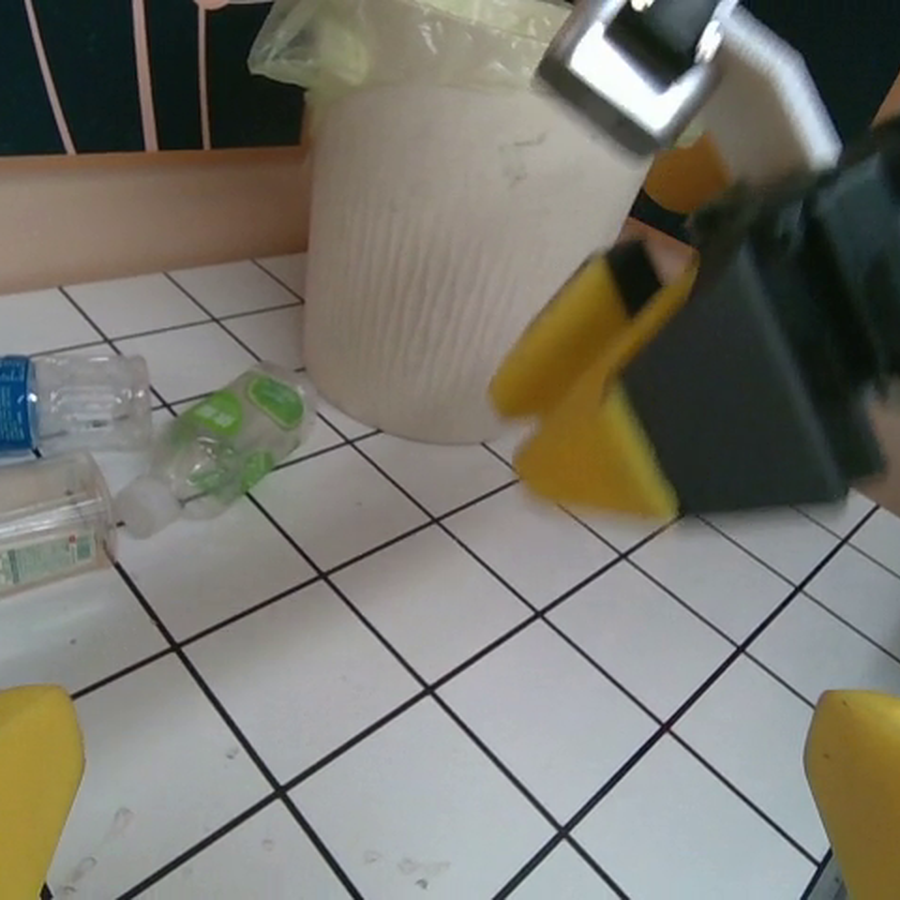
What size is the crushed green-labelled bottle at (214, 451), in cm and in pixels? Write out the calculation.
Actual size ≈ 15.3 cm
Opposite edges: (126, 526), (300, 381)
Size in the image = sqrt((300 - 126)^2 + (526 - 381)^2) = 226 px
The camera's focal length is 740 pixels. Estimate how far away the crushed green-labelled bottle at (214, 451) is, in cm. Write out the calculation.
Distance = focal length * actual size / size in the image = 740 * 15.3 / 226 = 50.1 cm
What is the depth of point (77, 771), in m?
0.096
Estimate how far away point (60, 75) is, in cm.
57.7
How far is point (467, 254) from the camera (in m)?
0.472
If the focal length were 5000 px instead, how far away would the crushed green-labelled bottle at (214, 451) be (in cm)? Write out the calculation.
Distance = focal length * actual size / size in the image = 5000 * 15.3 / 226 = 338.5 cm
